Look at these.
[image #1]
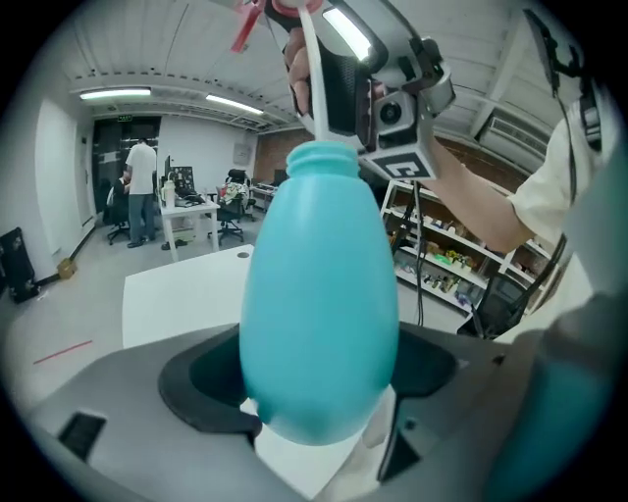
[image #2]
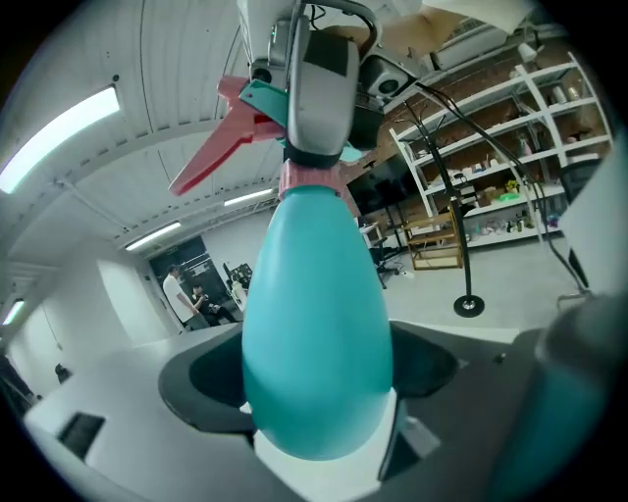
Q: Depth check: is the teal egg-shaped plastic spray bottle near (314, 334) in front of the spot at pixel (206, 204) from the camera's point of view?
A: yes
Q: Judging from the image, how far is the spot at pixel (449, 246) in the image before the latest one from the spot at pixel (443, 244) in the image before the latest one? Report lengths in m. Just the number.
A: 0.14
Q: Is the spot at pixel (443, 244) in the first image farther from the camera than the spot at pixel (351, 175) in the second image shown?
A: no
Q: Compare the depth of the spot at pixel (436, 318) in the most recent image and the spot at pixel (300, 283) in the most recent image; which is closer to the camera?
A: spot at pixel (300, 283) in the most recent image
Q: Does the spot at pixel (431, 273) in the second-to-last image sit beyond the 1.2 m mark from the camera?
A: yes
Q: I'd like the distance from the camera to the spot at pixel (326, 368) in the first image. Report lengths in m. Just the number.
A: 0.06
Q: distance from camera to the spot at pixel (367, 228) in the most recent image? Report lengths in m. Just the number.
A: 2.94
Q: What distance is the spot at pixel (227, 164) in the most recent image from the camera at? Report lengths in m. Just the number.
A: 2.38
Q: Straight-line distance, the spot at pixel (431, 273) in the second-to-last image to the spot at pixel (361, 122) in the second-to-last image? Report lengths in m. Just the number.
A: 3.04
